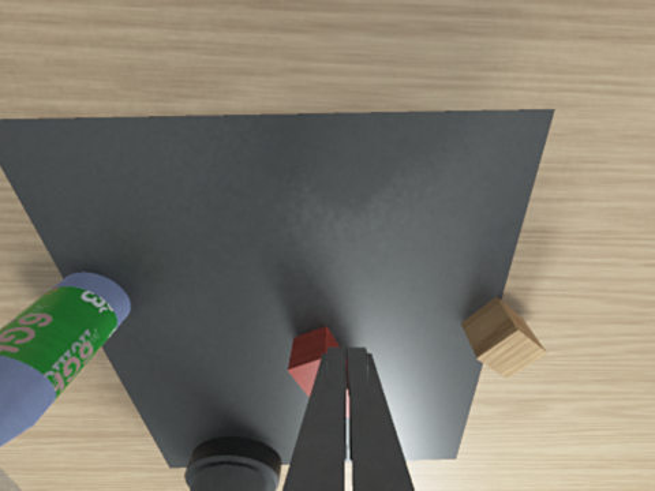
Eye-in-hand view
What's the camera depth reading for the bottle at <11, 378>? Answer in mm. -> ~157 millimetres
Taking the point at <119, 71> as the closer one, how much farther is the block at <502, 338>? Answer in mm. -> ~34 millimetres
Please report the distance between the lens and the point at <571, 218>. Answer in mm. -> ~185 millimetres
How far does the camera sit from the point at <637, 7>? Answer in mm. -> ~134 millimetres
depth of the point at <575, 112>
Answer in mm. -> ~156 millimetres
